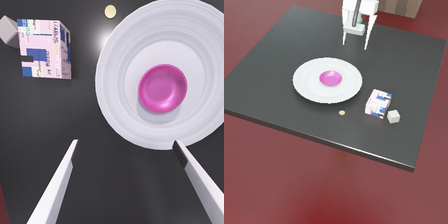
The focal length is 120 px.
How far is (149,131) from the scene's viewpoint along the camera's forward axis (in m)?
0.251

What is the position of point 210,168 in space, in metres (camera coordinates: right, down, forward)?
(0.220, 0.125, 0.277)

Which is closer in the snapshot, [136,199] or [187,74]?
[187,74]

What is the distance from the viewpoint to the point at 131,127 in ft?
0.812

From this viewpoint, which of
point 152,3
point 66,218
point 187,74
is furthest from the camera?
point 66,218

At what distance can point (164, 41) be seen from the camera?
21.9 cm

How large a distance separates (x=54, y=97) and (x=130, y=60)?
0.552ft

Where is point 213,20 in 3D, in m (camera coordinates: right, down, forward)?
(0.159, -0.144, 0.195)

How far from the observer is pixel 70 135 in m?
0.273

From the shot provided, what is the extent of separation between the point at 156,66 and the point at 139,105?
0.077 meters

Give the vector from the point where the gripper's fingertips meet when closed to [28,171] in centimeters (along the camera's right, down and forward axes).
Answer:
(-21.3, 12.0, 20.4)

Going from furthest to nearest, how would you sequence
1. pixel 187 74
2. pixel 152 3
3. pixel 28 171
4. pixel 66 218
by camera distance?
pixel 66 218
pixel 28 171
pixel 187 74
pixel 152 3

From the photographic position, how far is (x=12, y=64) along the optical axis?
0.244 m

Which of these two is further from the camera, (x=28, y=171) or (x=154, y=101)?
(x=28, y=171)

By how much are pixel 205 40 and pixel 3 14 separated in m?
0.358

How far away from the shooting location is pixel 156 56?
0.739 feet

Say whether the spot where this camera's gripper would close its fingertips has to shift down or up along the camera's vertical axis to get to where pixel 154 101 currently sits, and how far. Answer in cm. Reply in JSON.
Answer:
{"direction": "up", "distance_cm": 4.6}

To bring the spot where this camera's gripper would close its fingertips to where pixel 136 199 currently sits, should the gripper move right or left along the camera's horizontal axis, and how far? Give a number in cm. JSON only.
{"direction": "right", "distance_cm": 5.0}

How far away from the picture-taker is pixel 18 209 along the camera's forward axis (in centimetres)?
32.9

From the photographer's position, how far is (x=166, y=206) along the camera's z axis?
1.004 feet

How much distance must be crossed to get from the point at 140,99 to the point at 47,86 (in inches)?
7.36

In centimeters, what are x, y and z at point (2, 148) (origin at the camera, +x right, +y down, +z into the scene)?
(-25.4, 8.5, 28.8)

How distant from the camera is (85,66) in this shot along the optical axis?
238mm

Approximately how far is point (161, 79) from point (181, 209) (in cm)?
32.1

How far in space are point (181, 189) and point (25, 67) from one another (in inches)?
16.06

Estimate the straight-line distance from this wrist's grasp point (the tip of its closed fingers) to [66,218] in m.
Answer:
0.372
